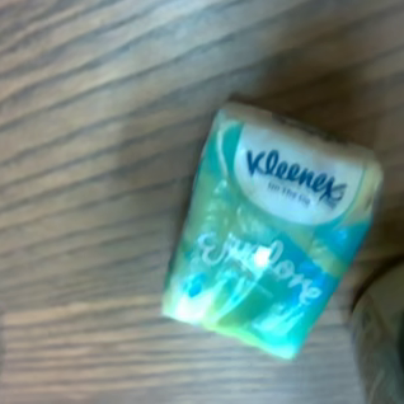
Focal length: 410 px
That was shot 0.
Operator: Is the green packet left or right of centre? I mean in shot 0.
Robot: right
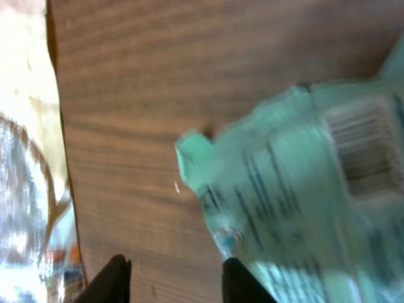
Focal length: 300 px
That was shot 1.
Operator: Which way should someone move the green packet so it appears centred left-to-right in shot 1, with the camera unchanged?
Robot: left
